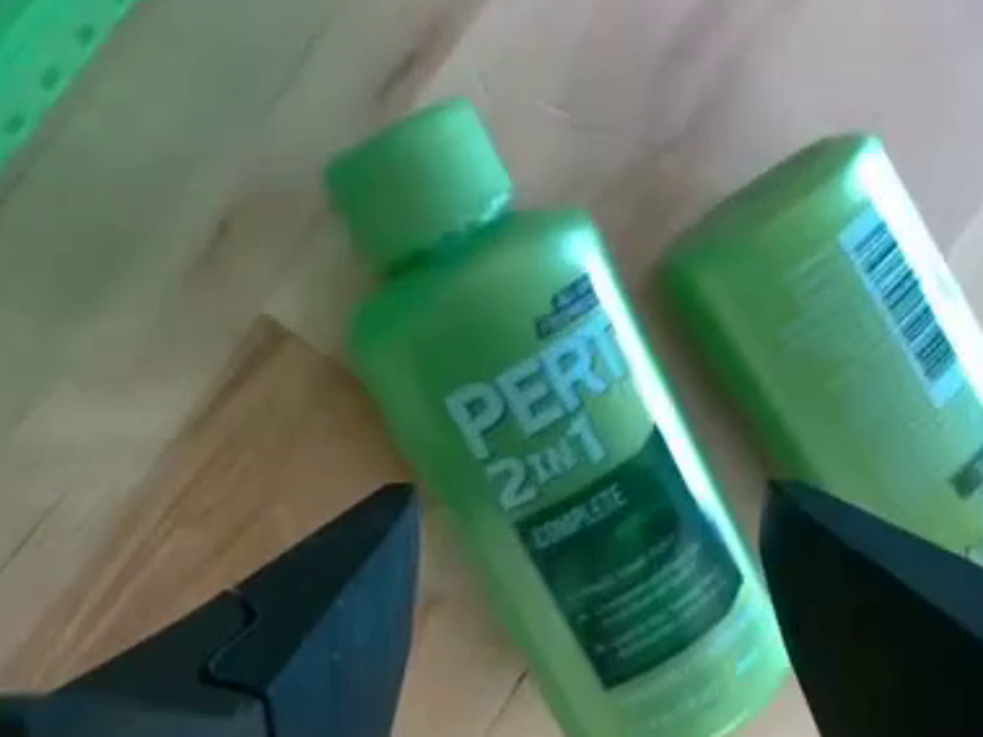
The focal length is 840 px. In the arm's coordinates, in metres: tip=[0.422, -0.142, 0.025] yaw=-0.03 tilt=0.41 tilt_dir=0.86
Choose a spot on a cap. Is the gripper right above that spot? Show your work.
Cap: at (418, 185)
Where the gripper would land: (598, 503)
Error right in the picture ~ -0.023 m
Error up in the picture ~ 0.041 m
Picture right, in the arm's axes = (cos(yaw), sin(yaw)) = (cos(-0.03), sin(-0.03)) = (1.000, -0.030)
Picture up, in the arm's axes = (-sin(yaw), cos(yaw)) = (0.030, 1.000)
Move = error right * picture right + error up * picture up = -0.023 * (1.000, -0.030) + 0.041 * (0.030, 1.000) = (-0.022, 0.042) m
New position = tip + move = (0.422, -0.142) + (-0.022, 0.042) = (0.400, -0.100) m
Length of the move = sqrt((-0.022)**2 + 0.042**2) = 0.047 m
Lined up (within 0.02 m)? 0.047 >= 0.02, so no
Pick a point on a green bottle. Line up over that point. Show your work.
Green bottle: at (504, 364)
Where the gripper would land: (598, 503)
Error right in the picture ~ -0.013 m
Error up in the picture ~ 0.019 m
Picture right, in the arm's axes = (cos(yaw), sin(yaw)) = (cos(-0.03), sin(-0.03)) = (1.000, -0.030)
Picture up, in the arm's axes = (-sin(yaw), cos(yaw)) = (0.030, 1.000)
Move = error right * picture right + error up * picture up = -0.013 * (1.000, -0.030) + 0.019 * (0.030, 1.000) = (-0.012, 0.019) m
New position = tip + move = (0.422, -0.142) + (-0.012, 0.019) = (0.410, -0.123) m
Length of the move = sqrt((-0.012)**2 + 0.019**2) = 0.022 m
Lined up to begin with (within 0.02 m)? 0.022 >= 0.02, so no
